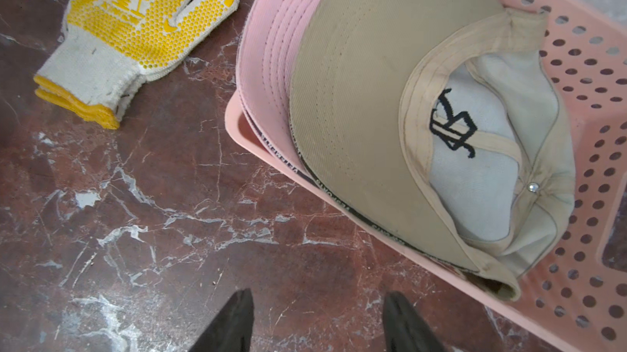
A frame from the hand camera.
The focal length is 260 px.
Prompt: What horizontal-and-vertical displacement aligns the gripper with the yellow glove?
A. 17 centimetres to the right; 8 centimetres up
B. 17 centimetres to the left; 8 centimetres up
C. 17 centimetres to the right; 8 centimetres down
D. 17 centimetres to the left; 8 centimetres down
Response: B. 17 centimetres to the left; 8 centimetres up

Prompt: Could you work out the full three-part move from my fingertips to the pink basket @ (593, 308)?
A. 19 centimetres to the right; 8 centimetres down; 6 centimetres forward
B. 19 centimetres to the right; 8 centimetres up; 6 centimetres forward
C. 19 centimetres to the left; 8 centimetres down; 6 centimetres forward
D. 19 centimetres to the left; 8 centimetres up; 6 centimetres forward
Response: A. 19 centimetres to the right; 8 centimetres down; 6 centimetres forward

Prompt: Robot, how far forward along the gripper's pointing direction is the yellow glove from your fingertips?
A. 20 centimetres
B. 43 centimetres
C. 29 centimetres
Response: A. 20 centimetres

